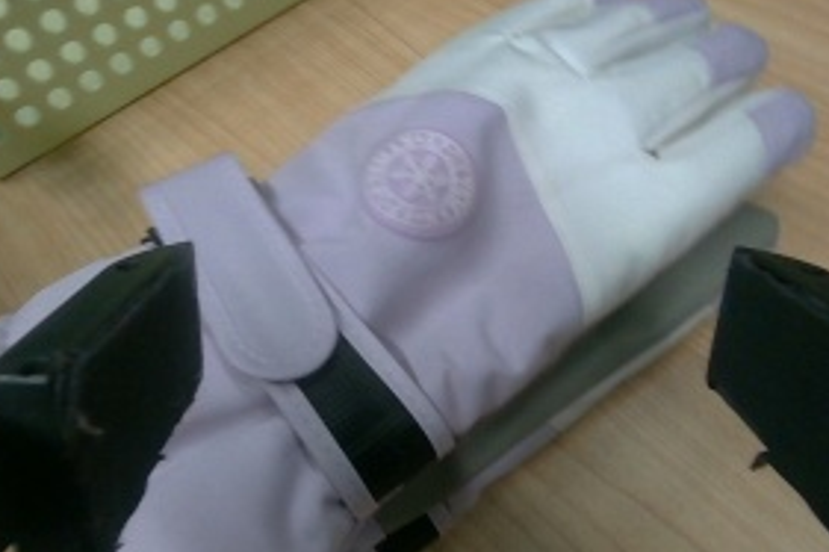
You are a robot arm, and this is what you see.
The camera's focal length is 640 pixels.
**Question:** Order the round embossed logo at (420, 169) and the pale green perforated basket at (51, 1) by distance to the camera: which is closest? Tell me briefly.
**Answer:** The round embossed logo, I think.

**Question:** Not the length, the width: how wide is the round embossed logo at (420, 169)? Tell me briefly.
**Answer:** Maybe 0.027m.

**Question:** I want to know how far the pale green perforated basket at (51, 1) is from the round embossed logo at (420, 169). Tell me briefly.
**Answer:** Best guess: 0.180m.

